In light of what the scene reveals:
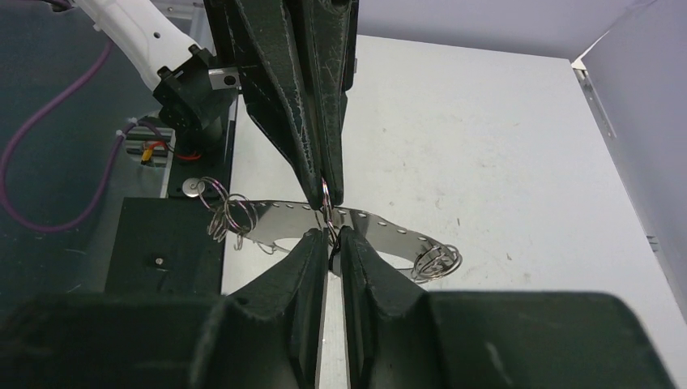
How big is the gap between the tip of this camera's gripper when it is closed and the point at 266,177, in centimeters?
38.8

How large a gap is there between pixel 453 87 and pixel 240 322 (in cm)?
71.0

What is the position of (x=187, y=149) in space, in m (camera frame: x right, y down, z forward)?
(-0.219, -0.063, 0.500)

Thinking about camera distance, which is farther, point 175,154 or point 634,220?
point 634,220

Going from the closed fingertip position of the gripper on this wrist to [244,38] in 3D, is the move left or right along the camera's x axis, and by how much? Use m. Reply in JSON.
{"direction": "left", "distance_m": 0.039}

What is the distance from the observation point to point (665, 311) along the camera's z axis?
550 millimetres

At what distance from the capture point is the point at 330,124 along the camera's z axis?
0.139m

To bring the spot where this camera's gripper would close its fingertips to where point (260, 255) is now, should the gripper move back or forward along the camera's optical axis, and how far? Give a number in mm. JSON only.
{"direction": "forward", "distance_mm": 319}

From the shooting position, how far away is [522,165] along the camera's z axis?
625 millimetres

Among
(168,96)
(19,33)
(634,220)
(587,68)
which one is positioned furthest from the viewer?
(587,68)

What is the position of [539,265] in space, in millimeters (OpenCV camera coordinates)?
(310, 111, 543)

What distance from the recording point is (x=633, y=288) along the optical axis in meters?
0.558

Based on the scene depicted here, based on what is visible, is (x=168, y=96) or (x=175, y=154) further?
(x=175, y=154)

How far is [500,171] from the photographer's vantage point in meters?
0.610

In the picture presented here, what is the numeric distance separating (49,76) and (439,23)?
2.241 feet

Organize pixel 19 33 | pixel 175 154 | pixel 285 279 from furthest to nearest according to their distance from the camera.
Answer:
pixel 19 33
pixel 175 154
pixel 285 279

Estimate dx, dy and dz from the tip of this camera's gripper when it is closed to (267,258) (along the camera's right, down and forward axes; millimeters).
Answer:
(-95, 68, 320)

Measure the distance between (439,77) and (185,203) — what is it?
0.511 metres

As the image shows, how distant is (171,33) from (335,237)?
1.189 ft

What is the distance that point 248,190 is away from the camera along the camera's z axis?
0.506 metres

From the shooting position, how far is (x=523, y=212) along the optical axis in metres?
0.580

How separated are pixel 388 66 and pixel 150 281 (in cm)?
53.3

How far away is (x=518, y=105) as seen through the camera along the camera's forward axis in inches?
27.18

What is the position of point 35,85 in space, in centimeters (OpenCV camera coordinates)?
(-45.0, -16.0, 51.1)

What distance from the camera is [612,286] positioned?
55.3cm

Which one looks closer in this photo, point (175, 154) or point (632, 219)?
point (175, 154)

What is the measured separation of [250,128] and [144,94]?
0.558ft
